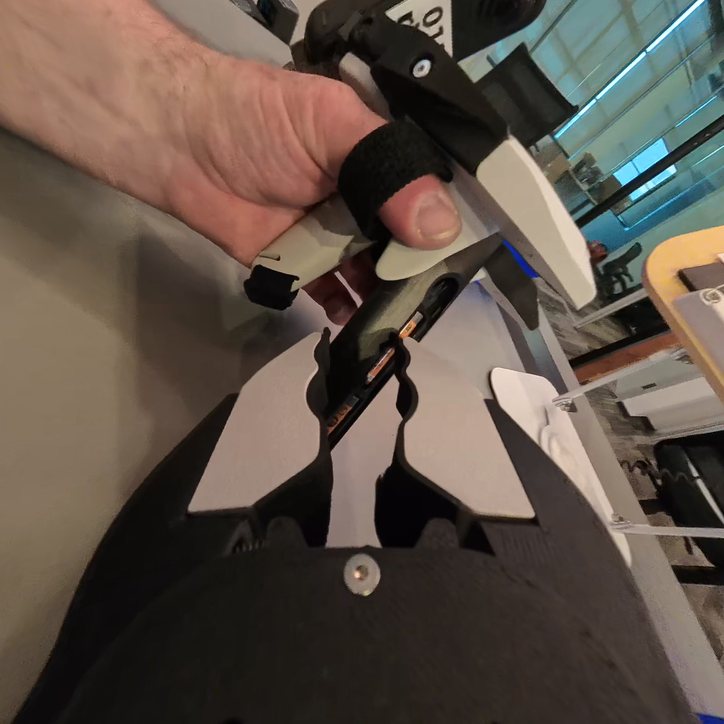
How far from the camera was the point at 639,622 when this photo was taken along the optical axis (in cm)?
4.8

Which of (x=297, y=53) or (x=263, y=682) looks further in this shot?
(x=297, y=53)

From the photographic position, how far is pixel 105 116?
11.5 cm

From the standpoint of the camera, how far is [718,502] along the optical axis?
1.58m

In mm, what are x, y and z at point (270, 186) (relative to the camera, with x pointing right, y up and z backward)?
(-38, 72, -125)

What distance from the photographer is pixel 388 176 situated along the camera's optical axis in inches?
3.94

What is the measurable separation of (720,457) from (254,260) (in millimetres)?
2425

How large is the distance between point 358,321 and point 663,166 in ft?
6.40

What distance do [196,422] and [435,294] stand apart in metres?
0.13

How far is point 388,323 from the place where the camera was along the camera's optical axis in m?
0.13

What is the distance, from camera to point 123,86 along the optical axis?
111 millimetres

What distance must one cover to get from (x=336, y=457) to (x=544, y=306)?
3708mm

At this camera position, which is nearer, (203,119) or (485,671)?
(485,671)

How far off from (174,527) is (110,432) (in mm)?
104

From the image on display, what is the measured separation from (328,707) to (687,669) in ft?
1.71

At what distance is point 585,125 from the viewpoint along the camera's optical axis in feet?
15.83

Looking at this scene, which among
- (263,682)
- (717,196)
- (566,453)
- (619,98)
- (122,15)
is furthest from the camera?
(619,98)

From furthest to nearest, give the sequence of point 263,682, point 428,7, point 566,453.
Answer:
point 566,453
point 428,7
point 263,682

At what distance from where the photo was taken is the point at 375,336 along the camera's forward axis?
0.13 meters

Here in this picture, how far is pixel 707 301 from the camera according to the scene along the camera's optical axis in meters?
0.23

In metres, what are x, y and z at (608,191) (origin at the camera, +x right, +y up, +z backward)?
(3.729, 2.582, -4.594)

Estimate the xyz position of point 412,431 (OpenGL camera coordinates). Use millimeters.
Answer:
(14, -18, -81)

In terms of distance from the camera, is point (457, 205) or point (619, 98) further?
point (619, 98)
